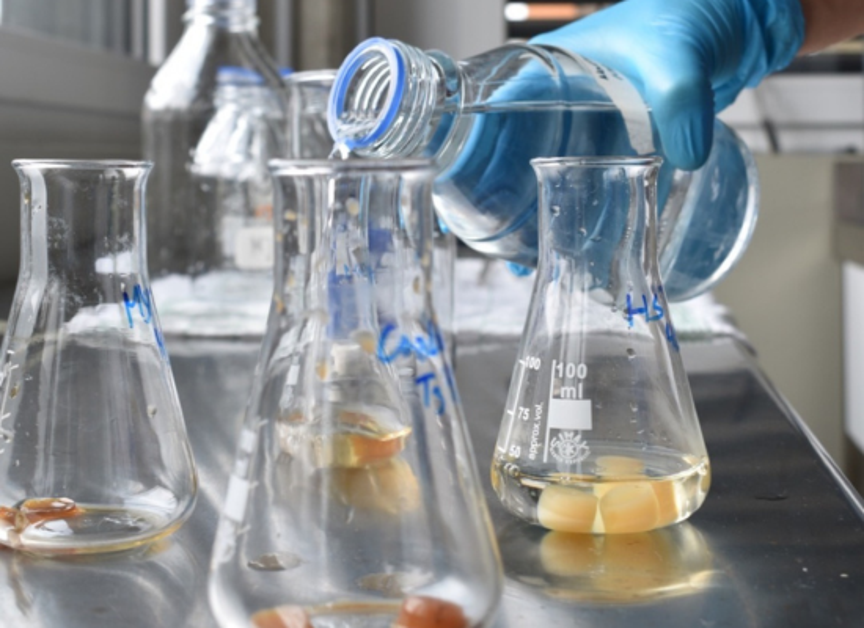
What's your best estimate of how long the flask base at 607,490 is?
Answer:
Somewhere around 5.9 cm.
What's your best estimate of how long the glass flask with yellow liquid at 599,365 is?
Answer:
Somewhere around 10.5 cm.
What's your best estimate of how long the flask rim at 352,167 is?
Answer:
Somewhere around 3.8 cm.
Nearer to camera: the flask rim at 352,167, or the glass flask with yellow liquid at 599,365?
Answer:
The flask rim, it seems.
